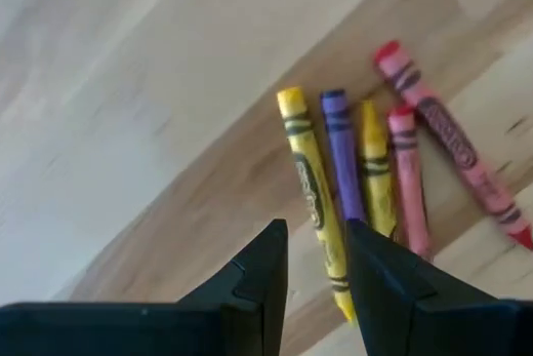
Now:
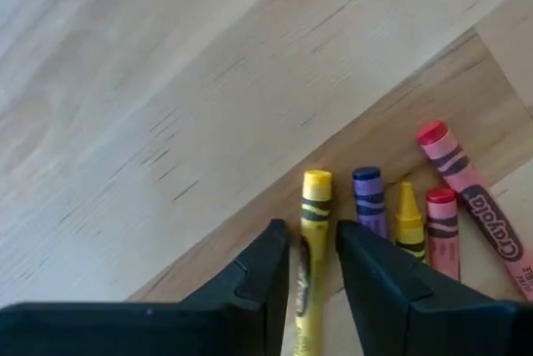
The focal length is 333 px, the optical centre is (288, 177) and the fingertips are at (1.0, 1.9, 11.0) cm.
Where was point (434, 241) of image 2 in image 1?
[396, 154]
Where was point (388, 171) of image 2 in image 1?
[353, 92]
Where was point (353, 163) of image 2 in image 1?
[319, 83]
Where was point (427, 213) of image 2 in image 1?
[389, 129]
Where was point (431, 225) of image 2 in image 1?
[392, 140]
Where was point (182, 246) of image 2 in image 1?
[166, 179]
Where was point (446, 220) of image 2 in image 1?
[405, 132]
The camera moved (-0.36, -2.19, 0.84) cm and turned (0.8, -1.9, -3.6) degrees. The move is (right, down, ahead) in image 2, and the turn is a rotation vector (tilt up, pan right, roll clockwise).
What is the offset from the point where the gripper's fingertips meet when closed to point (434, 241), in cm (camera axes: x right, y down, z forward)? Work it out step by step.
Same point in image 1: (396, 154)
Lens distortion: small
Without the rotation = (396, 154) rotated by (-0.8, 1.9, 3.6) degrees = (409, 166)
Disparity in y = 166 - 241 = -75 px
Pixels from centre = 166 - 177 = -11 px
Depth = (focal length * move down - pixels from centre * move ahead) / disparity = (333 * (-2.19) - (-11) * 0.84) / (-75) = (-729.27 - (-9.24)) / (-75) = -720.03 / (-75) = 9.6 cm
Right of the camera = (x - centre x) * depth / focal length = (434 - 288) * 9.6 / 333 = 4.2 cm
Down from the camera = (y - centre y) * depth / focal length = (241 - 177) * 9.6 / 333 = 1.8 cm
From the fingertips = (right, down, depth) - fingertips = (4.2, 1.8, 9.6) - (1.0, 1.9, 11.0) = (3.2, -0.1, -1.4) cm
Between the fingers? maybe
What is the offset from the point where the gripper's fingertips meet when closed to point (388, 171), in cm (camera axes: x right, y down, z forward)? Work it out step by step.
Same point in image 1: (353, 92)
Lens distortion: small
Without the rotation = (353, 92) rotated by (-0.8, 1.9, 3.6) degrees = (369, 101)
Disparity in y = 101 - 171 = -70 px
Pixels from centre = 101 - 177 = -76 px
Depth = (focal length * move down - pixels from centre * move ahead) / disparity = (333 * (-2.19) - (-76) * 0.84) / (-70) = (-729.27 - (-63.84)) / (-70) = -665.43 / (-70) = 9.5 cm
Right of the camera = (x - centre x) * depth / focal length = (388 - 288) * 9.5 / 333 = 2.9 cm
Down from the camera = (y - centre y) * depth / focal length = (171 - 177) * 9.5 / 333 = -0.2 cm
From the fingertips = (right, down, depth) - fingertips = (2.9, -0.2, 9.5) - (1.0, 1.9, 11.0) = (1.9, -2.1, -1.5) cm
Between the fingers? no
